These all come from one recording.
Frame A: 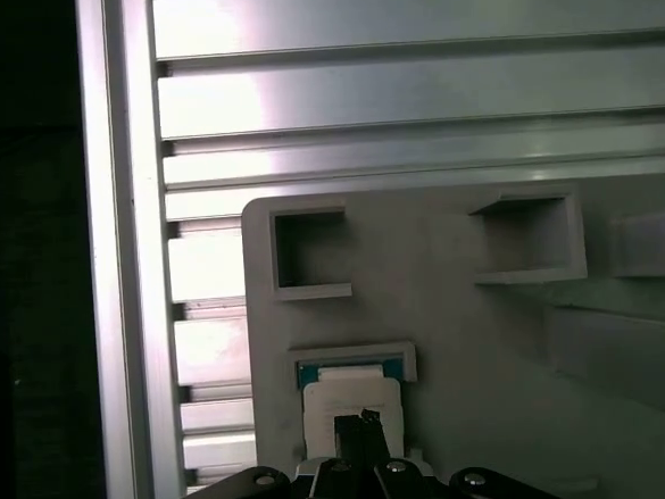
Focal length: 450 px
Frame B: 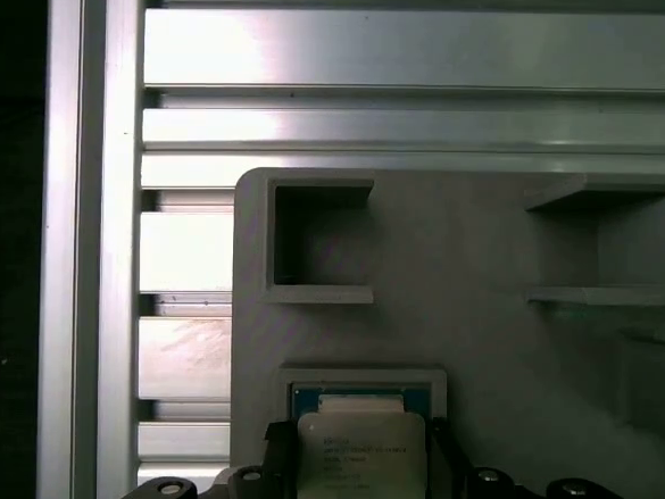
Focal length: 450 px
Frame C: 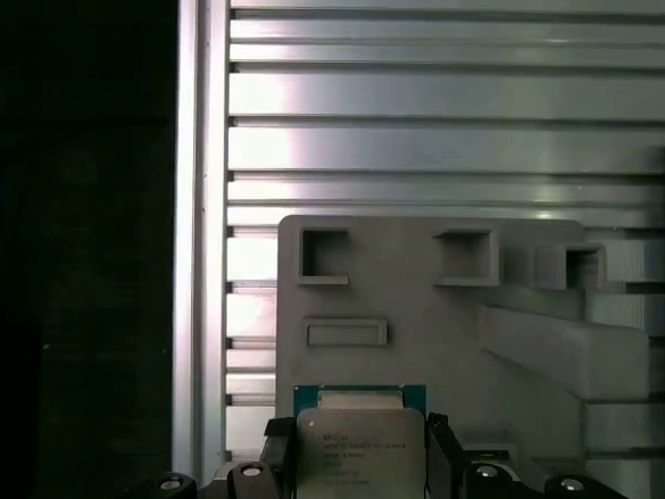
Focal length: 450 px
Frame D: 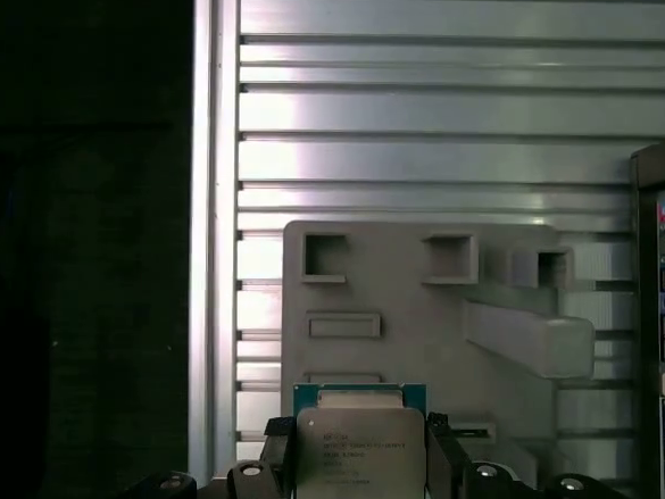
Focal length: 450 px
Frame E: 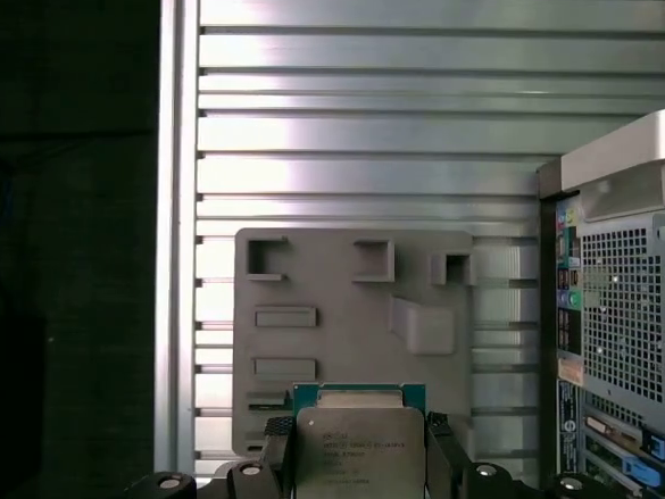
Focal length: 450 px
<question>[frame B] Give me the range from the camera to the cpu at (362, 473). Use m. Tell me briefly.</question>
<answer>Approximately 0.140 metres.</answer>
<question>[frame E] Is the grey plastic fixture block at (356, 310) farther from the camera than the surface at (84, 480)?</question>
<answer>no</answer>
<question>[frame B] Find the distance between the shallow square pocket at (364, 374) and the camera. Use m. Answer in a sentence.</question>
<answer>The camera is 0.152 metres from the shallow square pocket at (364, 374).</answer>
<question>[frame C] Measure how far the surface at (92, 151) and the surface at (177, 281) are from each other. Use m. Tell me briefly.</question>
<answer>~1.025 metres</answer>
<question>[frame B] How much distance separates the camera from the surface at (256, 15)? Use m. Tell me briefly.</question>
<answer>About 0.177 metres.</answer>
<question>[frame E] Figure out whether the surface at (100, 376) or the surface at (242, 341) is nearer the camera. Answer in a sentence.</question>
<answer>Pretty sure it's the surface at (242, 341).</answer>
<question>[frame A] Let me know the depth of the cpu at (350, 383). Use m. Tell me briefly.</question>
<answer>Around 0.196 metres.</answer>
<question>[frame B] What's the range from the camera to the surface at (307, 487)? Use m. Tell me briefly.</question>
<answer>Roughly 0.141 metres from the viewpoint.</answer>
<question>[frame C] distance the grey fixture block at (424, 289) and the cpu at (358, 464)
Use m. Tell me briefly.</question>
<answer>Close to 0.184 metres.</answer>
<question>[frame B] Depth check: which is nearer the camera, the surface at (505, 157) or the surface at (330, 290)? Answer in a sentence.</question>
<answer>I'd say the surface at (330, 290).</answer>
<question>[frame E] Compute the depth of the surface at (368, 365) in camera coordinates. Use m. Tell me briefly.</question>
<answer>Close to 0.410 metres.</answer>
